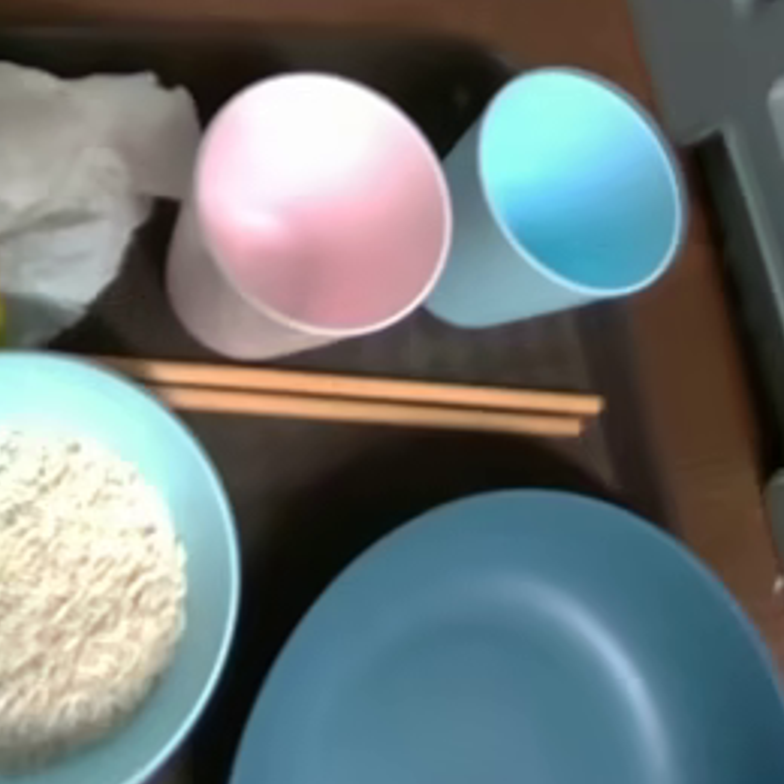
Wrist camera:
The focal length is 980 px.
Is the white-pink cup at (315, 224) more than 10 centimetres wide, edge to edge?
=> No
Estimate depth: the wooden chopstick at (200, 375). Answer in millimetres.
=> ~326 millimetres
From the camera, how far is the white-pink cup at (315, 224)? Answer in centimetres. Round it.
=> ~32 centimetres
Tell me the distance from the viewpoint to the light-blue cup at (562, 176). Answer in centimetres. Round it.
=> ~35 centimetres
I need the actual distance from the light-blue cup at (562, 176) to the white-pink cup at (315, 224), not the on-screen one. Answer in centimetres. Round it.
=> ~9 centimetres
